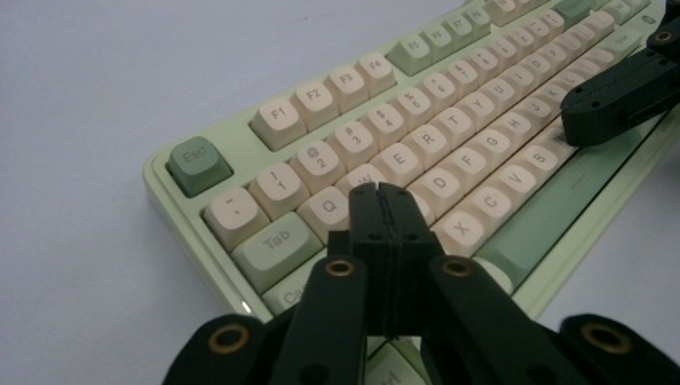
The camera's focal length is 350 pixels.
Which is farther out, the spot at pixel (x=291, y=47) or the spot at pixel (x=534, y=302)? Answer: the spot at pixel (x=291, y=47)
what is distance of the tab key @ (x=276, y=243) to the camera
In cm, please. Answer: roughly 11.9cm
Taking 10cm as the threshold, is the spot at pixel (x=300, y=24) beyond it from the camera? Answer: yes
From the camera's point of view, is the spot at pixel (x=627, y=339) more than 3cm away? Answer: yes
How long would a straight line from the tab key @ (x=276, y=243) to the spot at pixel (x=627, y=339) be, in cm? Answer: roughly 9.3cm
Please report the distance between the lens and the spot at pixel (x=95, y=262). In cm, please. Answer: roughly 14.3cm
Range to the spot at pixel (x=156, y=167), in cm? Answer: roughly 13.5cm
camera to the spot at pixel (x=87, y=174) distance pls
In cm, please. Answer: roughly 16.7cm
